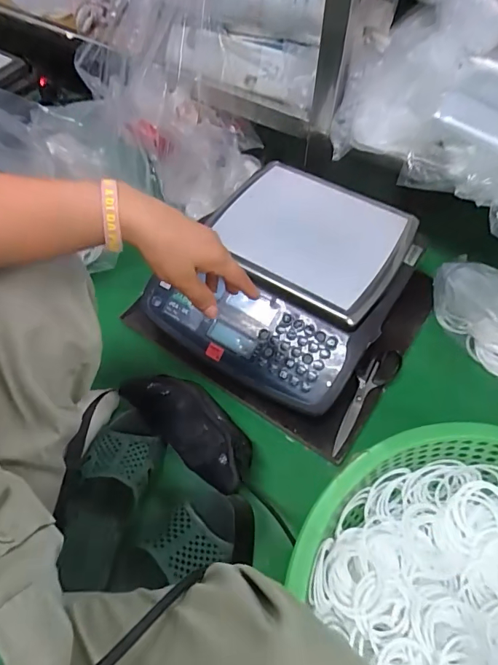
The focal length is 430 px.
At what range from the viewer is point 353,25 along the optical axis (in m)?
0.677

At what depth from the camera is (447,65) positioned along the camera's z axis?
0.697 m

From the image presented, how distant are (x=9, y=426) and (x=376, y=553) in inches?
16.79

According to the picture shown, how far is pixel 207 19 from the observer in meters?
0.745

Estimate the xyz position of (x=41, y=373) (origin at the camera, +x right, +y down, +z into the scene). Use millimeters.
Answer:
(-181, 36, 378)

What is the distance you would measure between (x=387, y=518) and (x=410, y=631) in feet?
0.391

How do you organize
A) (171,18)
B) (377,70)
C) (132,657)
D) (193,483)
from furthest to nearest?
1. (171,18)
2. (377,70)
3. (193,483)
4. (132,657)

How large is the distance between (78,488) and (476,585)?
501 mm

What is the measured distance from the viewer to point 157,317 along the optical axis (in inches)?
26.49

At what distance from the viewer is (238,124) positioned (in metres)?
0.858

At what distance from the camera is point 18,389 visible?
1.215 feet

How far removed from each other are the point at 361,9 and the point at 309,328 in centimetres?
51.3

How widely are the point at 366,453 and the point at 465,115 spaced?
0.526 meters

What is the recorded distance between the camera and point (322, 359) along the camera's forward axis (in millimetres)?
602

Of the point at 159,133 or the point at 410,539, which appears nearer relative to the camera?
the point at 410,539

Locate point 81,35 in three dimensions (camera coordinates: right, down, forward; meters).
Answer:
(-0.353, -0.626, 0.912)

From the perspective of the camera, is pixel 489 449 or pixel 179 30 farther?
pixel 179 30

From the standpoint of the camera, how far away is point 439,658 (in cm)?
47.7

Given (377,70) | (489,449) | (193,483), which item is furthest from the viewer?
(377,70)

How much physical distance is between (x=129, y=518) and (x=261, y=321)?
0.320 meters

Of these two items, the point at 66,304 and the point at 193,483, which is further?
the point at 193,483

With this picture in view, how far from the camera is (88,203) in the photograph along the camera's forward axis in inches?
12.49

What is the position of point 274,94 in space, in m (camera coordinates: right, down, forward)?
(0.045, -0.422, 0.767)
